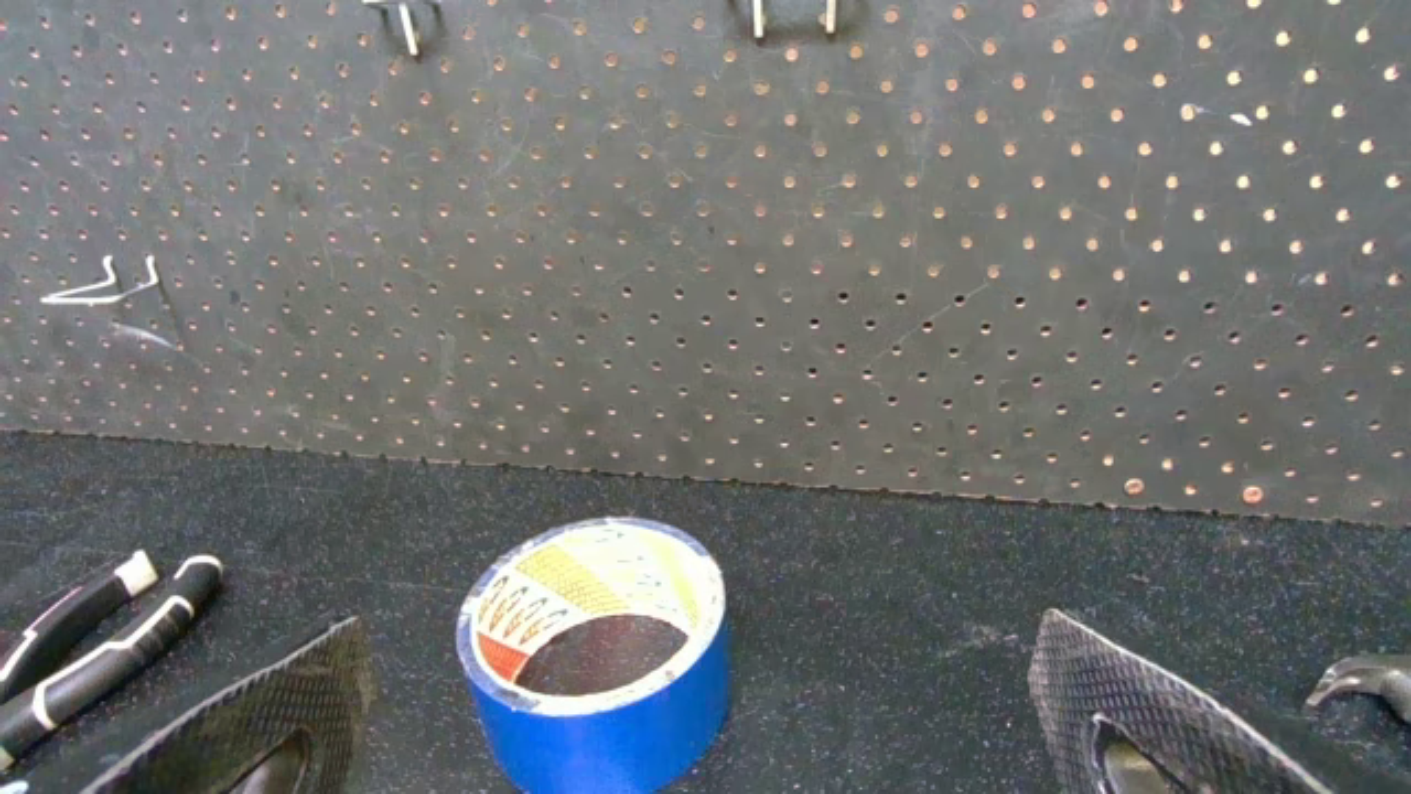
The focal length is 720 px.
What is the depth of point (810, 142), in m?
0.30
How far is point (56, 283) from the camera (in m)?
0.41
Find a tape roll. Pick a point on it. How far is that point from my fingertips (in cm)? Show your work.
Where the fingertips would meet: pixel (703, 626), depth ≈ 9.9 cm
Tape roll: pixel (589, 627), depth ≈ 30.3 cm
Ahead = object depth - fingertip depth = 30.3 - 9.9 = 20.4 cm
Right of the fingertips ≈ -4.7 cm
Down from the fingertips ≈ 6.3 cm
Total distance = √(ahead² + right² + down²) = √(20.4² + (-4.7)² + 6.3²) = 21.9 cm
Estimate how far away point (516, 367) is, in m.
0.38
